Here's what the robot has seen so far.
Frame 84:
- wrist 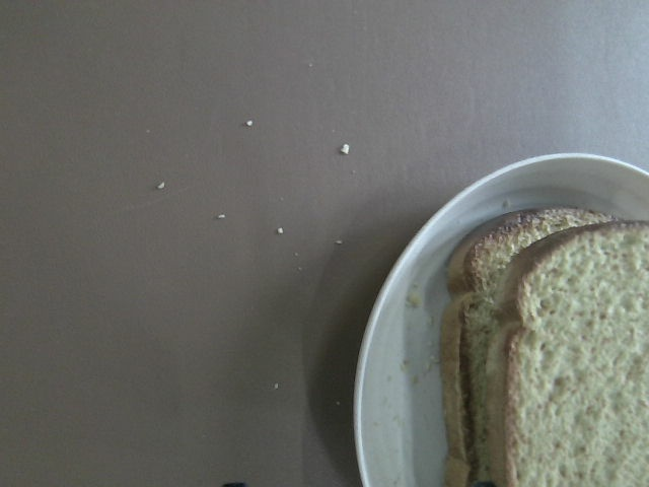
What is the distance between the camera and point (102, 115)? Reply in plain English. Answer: It's roughly 0.175 meters from the lens.
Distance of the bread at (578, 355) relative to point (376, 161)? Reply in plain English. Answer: The distance is about 0.114 meters.
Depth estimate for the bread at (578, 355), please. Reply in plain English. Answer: Depth: 0.190 meters.
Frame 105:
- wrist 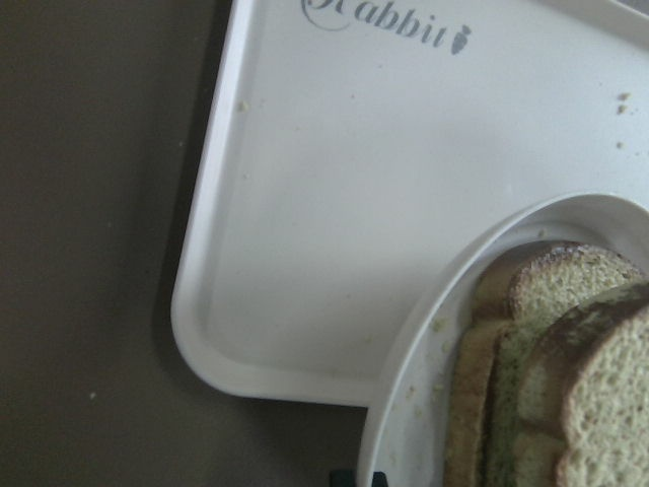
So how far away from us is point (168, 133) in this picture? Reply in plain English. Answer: Point (168, 133) sits about 0.193 meters away.
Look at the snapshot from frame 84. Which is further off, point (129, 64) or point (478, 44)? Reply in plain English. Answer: Point (478, 44), I'd say.
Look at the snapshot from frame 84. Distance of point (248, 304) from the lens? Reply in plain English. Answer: I'd say 0.188 meters.
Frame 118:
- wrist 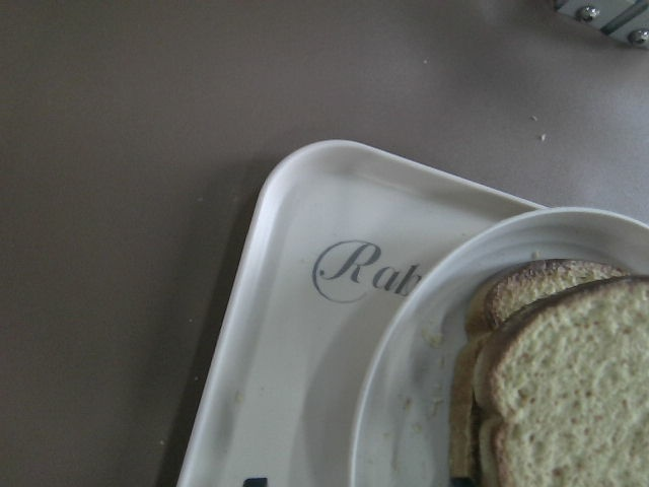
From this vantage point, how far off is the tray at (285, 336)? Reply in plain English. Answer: Roughly 0.185 meters.
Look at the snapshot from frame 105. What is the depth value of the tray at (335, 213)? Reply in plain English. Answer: I'd estimate 0.211 meters.
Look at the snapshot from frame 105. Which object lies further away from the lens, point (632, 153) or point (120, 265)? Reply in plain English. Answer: Point (632, 153) is farther.
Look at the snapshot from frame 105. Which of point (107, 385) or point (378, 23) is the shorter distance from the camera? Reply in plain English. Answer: Point (107, 385), it seems.
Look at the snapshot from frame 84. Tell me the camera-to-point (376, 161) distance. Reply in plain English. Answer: Roughly 0.203 meters.
